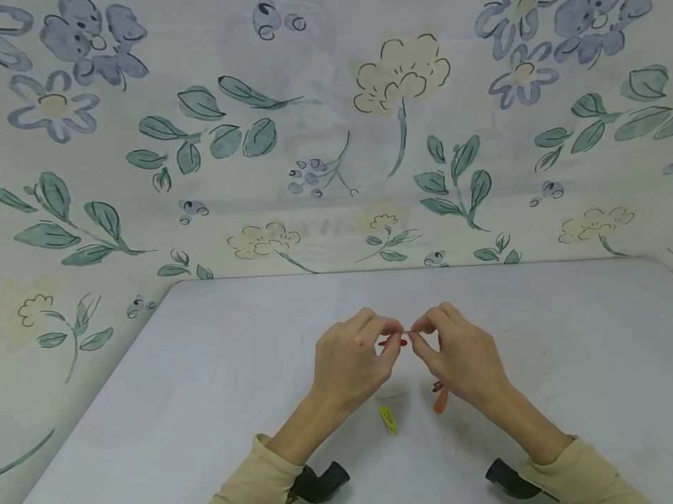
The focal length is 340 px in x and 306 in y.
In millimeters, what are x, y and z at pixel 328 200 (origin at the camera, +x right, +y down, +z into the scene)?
(-13, -98, 586)

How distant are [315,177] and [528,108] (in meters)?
0.342

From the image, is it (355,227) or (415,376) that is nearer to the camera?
(415,376)

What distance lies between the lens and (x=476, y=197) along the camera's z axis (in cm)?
56.3

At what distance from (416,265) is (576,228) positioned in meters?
0.314

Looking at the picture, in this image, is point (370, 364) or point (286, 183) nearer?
point (370, 364)

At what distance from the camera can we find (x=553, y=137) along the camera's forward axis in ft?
1.580

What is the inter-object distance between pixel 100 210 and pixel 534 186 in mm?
701

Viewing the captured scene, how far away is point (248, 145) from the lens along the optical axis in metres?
0.522

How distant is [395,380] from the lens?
49.2 cm

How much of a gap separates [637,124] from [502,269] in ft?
1.129

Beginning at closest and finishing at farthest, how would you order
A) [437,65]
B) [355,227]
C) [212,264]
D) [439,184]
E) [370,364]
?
[370,364] < [437,65] < [439,184] < [355,227] < [212,264]

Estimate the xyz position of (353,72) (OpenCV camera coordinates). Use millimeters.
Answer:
(23, -264, 449)

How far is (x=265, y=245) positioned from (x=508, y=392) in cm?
48.7

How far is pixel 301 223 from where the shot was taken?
0.624m

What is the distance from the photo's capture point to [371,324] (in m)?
0.377

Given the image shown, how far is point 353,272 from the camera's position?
72.5 centimetres

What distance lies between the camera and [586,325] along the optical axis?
524 millimetres

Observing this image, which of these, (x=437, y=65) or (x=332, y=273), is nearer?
(x=437, y=65)

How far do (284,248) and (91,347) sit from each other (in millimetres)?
338

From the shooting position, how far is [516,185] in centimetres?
54.8

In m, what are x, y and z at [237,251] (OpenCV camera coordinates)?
(-0.185, -0.002, 0.676)

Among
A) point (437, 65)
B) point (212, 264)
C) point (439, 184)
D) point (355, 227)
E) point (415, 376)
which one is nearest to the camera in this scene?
point (437, 65)
